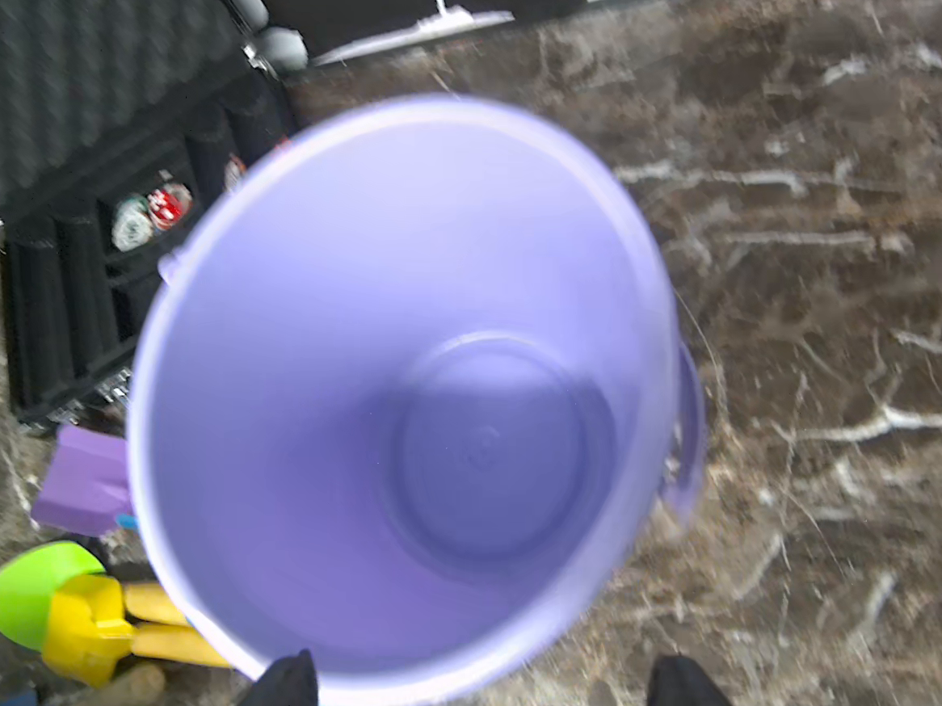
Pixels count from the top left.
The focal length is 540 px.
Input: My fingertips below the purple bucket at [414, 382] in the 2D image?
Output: Yes
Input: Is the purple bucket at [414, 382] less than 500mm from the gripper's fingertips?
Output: Yes
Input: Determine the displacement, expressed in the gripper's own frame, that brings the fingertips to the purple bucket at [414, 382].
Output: Left 45mm, down 90mm and forward 271mm
